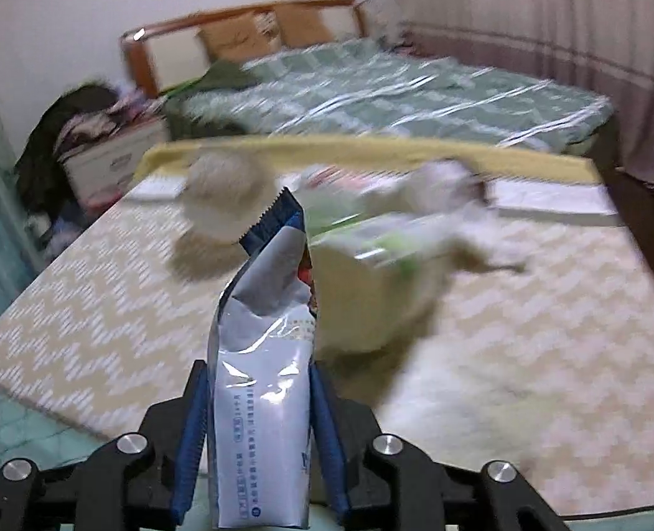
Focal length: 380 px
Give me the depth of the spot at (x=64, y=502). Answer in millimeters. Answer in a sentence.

In this image, the depth of the spot at (x=64, y=502) is roughly 53 millimeters.

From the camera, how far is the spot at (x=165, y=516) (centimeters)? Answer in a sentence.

Looking through the camera, the spot at (x=165, y=516) is about 6 centimeters away.

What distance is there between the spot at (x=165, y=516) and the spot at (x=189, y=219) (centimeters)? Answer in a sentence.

The actual distance between the spot at (x=165, y=516) and the spot at (x=189, y=219) is close to 29 centimeters.

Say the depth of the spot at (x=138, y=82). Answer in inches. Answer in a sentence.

In this image, the depth of the spot at (x=138, y=82) is roughly 77 inches.

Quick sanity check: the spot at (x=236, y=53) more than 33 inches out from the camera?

Yes

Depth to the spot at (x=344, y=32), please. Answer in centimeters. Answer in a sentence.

The spot at (x=344, y=32) has a depth from the camera of 271 centimeters.

